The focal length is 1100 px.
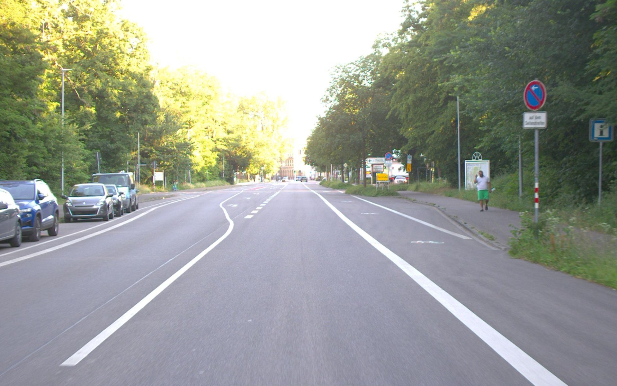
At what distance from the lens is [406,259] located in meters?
21.1

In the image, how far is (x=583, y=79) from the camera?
113ft

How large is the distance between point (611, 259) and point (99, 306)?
7.77 meters

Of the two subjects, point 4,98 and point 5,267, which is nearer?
point 5,267

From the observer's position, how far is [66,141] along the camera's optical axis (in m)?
70.3

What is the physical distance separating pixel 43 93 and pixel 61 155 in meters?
12.4

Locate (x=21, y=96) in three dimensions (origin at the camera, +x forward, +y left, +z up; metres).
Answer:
(55.26, 14.32, 4.59)

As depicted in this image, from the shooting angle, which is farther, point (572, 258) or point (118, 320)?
point (572, 258)

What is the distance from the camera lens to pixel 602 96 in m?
31.2

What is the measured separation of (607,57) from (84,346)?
27.8 meters

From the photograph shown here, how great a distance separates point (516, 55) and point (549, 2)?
13.9 ft

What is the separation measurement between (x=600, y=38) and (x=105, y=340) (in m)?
26.2

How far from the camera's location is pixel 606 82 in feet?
108

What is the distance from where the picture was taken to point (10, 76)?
46.5m

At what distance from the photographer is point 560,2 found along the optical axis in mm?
33171

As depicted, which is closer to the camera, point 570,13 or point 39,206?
point 39,206

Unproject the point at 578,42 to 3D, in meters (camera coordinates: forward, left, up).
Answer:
(34.03, -8.40, 4.50)

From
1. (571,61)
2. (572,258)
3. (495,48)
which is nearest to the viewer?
(572,258)

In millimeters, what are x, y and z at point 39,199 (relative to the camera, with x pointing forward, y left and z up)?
(29063, 7043, -275)

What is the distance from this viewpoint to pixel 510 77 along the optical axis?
36.2 metres

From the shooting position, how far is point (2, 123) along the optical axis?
46.5m

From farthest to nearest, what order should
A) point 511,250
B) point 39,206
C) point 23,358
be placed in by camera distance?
1. point 39,206
2. point 511,250
3. point 23,358

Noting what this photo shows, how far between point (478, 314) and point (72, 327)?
4.58 metres
